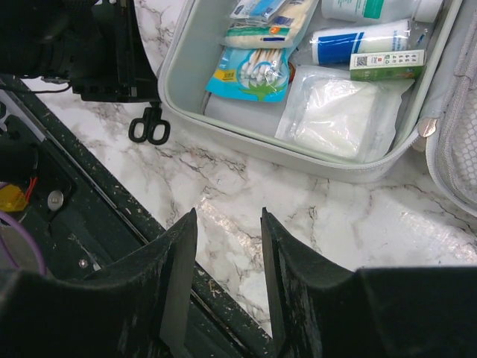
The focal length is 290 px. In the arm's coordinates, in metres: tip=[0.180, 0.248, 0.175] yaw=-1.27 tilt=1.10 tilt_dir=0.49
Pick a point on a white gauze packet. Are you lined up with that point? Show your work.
White gauze packet: pixel (337, 115)
Spot straight below the gripper: (289, 228)
Error right in the image: about 0.055 m
Error up in the image: about 0.099 m
Image right, in the arm's axes = (cos(yaw), sin(yaw)) = (cos(-1.27), sin(-1.27)) = (0.296, -0.955)
Image up, in the arm's axes = (-sin(yaw), cos(yaw)) = (0.955, 0.296)
Move = error right * image right + error up * image up = 0.055 * (0.296, -0.955) + 0.099 * (0.955, 0.296) = (0.111, -0.023) m
New position = tip + move = (0.180, 0.248) + (0.111, -0.023) = (0.291, 0.225) m
Length of the move = sqrt(0.111^2 + (-0.023)^2) = 0.113 m
Lined up (within 0.02 m)? 0.113 >= 0.02, so no
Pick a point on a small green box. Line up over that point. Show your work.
Small green box: pixel (399, 65)
Spot straight below the gripper: (289, 228)
Error right in the image: about 0.107 m
Error up in the image: about 0.129 m
Image right, in the arm's axes = (cos(yaw), sin(yaw)) = (cos(-1.27), sin(-1.27)) = (0.296, -0.955)
Image up, in the arm's axes = (-sin(yaw), cos(yaw)) = (0.955, 0.296)
Move = error right * image right + error up * image up = 0.107 * (0.296, -0.955) + 0.129 * (0.955, 0.296) = (0.155, -0.064) m
New position = tip + move = (0.180, 0.248) + (0.155, -0.064) = (0.335, 0.184) m
Length of the move = sqrt(0.155^2 + (-0.064)^2) = 0.168 m
Already lined up (within 0.02 m)? 0.168 >= 0.02, so no
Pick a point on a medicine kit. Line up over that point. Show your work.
Medicine kit: pixel (434, 112)
Spot straight below the gripper: (289, 228)
Error right in the image: about 0.116 m
Error up in the image: about 0.069 m
Image right, in the arm's axes = (cos(yaw), sin(yaw)) = (cos(-1.27), sin(-1.27)) = (0.296, -0.955)
Image up, in the arm's axes = (-sin(yaw), cos(yaw)) = (0.955, 0.296)
Move = error right * image right + error up * image up = 0.116 * (0.296, -0.955) + 0.069 * (0.955, 0.296) = (0.100, -0.090) m
New position = tip + move = (0.180, 0.248) + (0.100, -0.090) = (0.280, 0.158) m
Length of the move = sqrt(0.100^2 + (-0.090)^2) = 0.135 m
Already lined up (within 0.02 m)? 0.135 >= 0.02, so no
